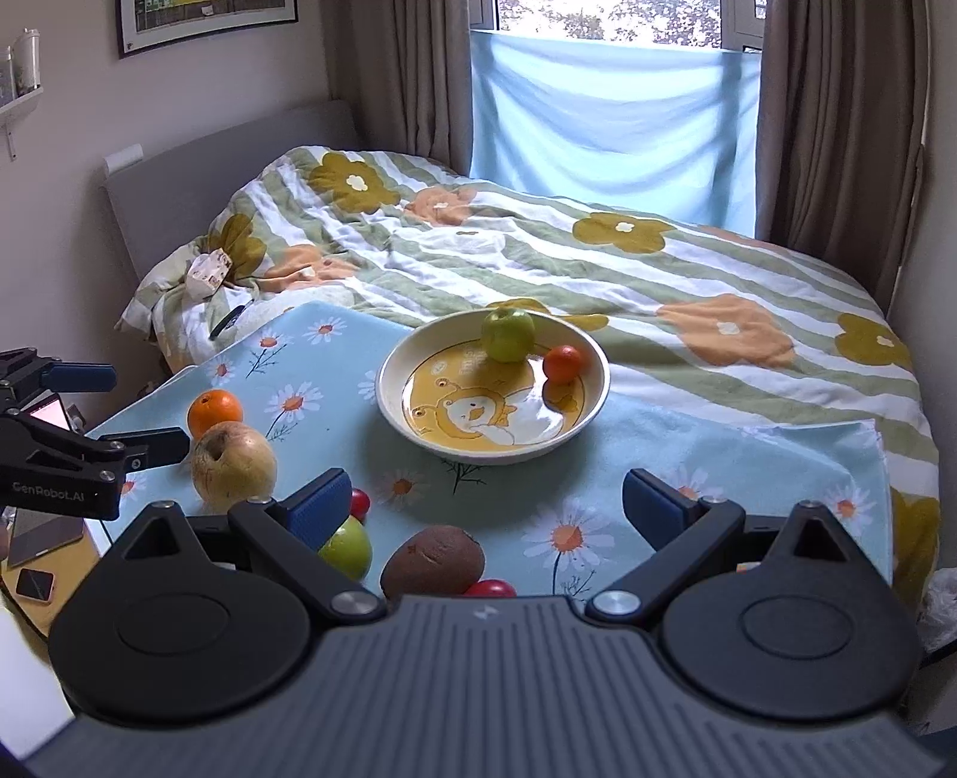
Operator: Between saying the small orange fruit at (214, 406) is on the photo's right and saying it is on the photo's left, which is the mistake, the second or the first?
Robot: the first
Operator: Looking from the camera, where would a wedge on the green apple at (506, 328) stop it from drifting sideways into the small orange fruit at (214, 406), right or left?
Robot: left
